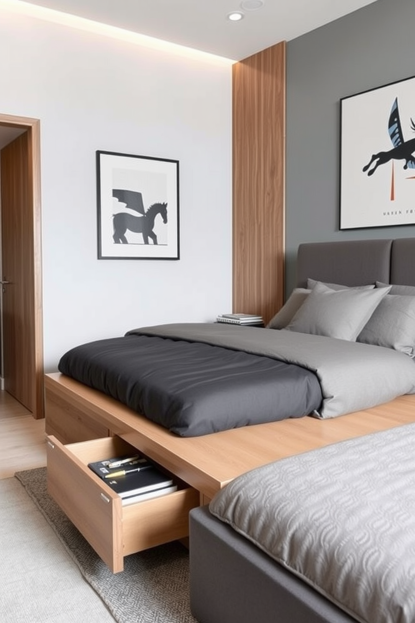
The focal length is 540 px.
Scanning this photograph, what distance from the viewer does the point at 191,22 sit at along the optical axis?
367 cm

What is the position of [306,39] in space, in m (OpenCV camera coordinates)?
(0.70, -1.92, 3.81)

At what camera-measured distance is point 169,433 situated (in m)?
1.89

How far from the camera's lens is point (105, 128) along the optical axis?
381 centimetres

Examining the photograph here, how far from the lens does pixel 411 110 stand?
313cm

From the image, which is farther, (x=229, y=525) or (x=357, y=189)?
(x=357, y=189)

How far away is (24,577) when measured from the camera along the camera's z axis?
1739 mm

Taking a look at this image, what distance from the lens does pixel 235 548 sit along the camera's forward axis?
48.1 inches

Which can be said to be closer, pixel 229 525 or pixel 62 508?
pixel 229 525

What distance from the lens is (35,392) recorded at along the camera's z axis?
3.70 meters

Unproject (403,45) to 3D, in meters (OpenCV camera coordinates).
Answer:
(1.16, -1.57, 3.18)

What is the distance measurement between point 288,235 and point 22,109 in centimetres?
202

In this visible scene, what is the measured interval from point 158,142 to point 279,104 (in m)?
0.95

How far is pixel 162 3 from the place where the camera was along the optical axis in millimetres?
3414

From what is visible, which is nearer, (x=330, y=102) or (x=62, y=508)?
(x=62, y=508)

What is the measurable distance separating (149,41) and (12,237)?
1.77m

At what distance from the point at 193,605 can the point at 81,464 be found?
0.58 m

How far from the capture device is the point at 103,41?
376cm

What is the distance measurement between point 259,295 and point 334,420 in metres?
2.30

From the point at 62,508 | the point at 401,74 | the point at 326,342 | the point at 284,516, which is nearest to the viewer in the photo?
the point at 284,516

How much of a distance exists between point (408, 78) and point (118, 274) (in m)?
2.26

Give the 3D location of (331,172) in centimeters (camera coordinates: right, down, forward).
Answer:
(85, -95, 370)

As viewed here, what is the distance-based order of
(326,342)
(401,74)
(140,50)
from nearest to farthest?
(326,342) < (401,74) < (140,50)
